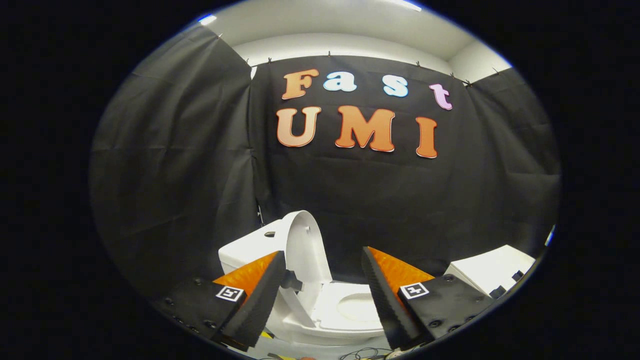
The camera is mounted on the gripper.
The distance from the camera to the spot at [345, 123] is 958 mm.
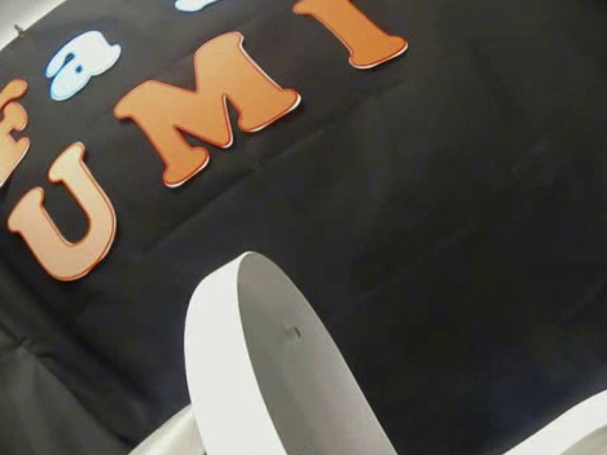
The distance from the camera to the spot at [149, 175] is 964 mm.
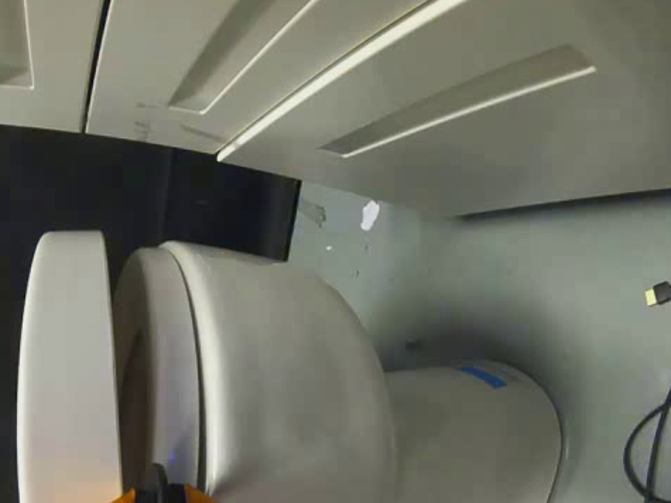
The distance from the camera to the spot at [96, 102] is 284 mm.
